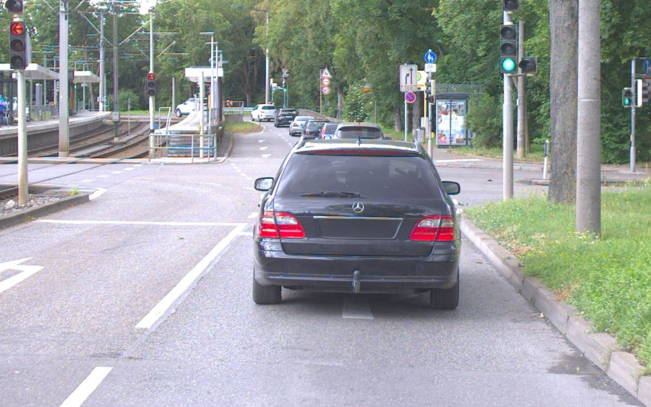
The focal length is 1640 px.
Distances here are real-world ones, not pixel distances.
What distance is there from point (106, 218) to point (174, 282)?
30.6 feet

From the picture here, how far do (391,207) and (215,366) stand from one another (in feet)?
8.74

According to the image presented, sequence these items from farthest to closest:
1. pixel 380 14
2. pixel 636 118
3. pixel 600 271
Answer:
pixel 380 14, pixel 636 118, pixel 600 271

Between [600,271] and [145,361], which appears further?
[600,271]

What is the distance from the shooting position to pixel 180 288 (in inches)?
619

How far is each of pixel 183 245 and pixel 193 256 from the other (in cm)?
158

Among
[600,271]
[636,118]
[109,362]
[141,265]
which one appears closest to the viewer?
[109,362]

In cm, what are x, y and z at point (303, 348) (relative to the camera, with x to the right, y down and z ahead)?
(-16, 104, 1186)

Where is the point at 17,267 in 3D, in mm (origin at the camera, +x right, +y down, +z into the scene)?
(-3231, 665, 17278)

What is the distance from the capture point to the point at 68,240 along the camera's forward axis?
69.6 ft

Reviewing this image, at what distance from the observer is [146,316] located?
13.6 meters

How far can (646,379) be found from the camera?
391 inches

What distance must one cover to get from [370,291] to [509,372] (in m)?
1.88

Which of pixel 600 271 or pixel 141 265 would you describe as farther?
pixel 141 265

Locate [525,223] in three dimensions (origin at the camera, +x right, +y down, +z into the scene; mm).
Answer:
(2694, 261, 22112)

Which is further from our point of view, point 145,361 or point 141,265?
point 141,265

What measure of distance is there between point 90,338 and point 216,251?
25.6 ft

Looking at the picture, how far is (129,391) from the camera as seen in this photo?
32.4 ft

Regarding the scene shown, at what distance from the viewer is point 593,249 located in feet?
54.9

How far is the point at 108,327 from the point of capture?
12738 mm

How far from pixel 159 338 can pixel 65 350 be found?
840 millimetres

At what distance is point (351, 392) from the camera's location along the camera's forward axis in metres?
10.0

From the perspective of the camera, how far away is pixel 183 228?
23595 mm
